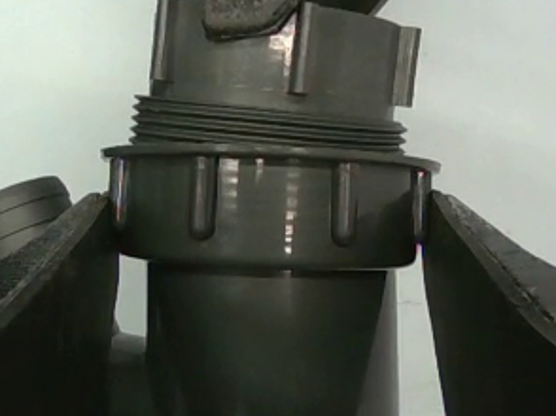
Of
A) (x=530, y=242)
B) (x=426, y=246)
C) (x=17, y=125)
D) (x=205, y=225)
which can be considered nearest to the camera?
(x=205, y=225)

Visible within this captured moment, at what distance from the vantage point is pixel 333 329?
0.434ft

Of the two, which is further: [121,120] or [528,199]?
[528,199]

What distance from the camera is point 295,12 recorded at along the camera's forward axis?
129 mm

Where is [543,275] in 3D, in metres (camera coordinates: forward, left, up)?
(0.102, -0.036, -0.009)

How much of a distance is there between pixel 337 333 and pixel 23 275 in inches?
2.21

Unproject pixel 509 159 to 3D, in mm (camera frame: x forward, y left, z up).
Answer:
(447, -140, 30)

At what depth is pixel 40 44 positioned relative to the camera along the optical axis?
1.172 ft

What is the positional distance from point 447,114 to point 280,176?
0.334m

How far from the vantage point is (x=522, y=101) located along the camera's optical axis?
467mm

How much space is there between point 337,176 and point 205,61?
0.031 meters

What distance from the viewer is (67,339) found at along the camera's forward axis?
0.108 meters

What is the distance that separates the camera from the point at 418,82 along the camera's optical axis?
17.32 inches

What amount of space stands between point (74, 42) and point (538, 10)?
0.319 meters

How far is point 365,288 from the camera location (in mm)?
136

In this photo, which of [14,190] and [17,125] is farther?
[17,125]

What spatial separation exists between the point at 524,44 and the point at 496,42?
24mm

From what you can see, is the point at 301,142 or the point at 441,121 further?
the point at 441,121

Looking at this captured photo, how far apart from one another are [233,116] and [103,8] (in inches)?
10.90

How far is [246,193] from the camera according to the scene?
4.95 inches

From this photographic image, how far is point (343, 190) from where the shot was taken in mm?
127

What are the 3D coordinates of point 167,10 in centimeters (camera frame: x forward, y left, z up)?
(13.5, 2.1, 3.7)

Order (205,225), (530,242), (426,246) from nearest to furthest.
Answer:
1. (205,225)
2. (426,246)
3. (530,242)
